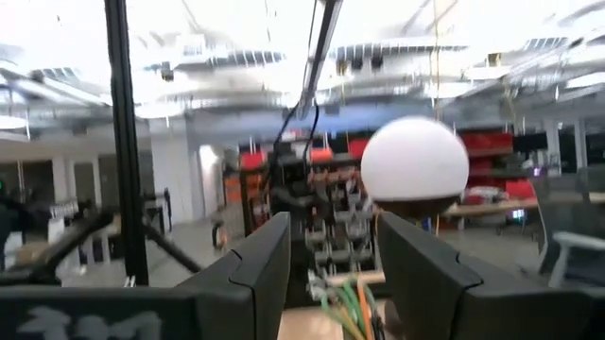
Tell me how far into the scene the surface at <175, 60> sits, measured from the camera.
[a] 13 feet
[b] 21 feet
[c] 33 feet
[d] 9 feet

[a] 13 feet

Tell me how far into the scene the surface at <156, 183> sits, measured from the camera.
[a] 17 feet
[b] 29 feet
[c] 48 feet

[a] 17 feet

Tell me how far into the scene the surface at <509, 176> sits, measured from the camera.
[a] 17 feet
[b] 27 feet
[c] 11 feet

[c] 11 feet

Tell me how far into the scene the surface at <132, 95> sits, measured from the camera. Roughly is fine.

2 feet

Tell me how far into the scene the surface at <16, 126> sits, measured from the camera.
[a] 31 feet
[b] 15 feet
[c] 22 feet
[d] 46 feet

[b] 15 feet

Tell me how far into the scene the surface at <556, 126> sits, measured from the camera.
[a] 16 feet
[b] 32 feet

[a] 16 feet

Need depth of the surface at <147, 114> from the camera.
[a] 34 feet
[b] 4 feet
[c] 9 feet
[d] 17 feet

[d] 17 feet

